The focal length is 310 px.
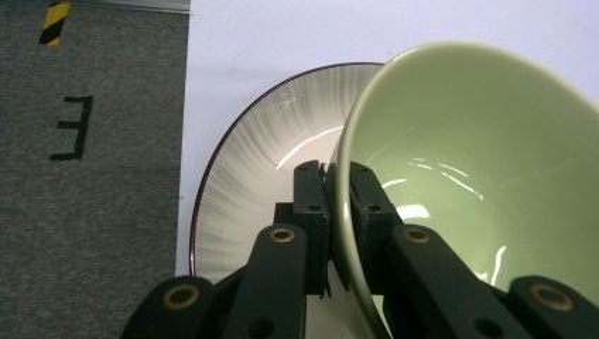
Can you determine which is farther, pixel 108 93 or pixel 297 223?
pixel 108 93

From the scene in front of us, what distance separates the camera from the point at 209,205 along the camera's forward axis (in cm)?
11.5

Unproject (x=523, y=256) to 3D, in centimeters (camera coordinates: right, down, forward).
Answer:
(9.3, 3.6, 12.6)

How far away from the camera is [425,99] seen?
112 mm

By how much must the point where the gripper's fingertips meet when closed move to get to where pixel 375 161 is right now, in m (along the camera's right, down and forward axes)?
(0.023, -0.010, 0.021)

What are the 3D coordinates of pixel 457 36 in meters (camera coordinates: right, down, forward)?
(0.125, -0.105, 0.239)

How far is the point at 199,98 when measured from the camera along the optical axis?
0.166 metres

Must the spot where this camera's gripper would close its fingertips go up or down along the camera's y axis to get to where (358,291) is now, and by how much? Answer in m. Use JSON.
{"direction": "down", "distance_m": 0.020}

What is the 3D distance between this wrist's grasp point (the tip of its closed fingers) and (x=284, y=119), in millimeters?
50

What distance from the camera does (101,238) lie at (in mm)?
653

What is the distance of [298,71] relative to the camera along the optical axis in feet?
0.614

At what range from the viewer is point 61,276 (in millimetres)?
611

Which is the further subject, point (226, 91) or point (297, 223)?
point (226, 91)

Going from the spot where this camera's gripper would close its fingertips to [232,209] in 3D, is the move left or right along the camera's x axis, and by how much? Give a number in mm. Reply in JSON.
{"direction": "left", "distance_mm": 37}

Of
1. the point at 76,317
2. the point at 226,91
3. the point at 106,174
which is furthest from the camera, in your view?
the point at 106,174

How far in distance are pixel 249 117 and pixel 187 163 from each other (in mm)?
41

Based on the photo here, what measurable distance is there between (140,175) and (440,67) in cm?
75.7

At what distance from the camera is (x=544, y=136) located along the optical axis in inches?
4.39

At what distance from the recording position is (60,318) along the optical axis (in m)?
0.582

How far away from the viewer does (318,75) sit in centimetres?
15.2

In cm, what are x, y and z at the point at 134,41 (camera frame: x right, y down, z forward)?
(-48.3, -37.7, 89.7)

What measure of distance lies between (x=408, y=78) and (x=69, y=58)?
1023 millimetres

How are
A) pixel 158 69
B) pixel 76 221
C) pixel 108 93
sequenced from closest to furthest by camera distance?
pixel 76 221
pixel 108 93
pixel 158 69

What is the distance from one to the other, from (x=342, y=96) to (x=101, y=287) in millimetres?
680

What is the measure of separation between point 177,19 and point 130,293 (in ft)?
2.664

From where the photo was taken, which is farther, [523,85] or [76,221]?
[76,221]

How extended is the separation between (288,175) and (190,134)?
0.179ft
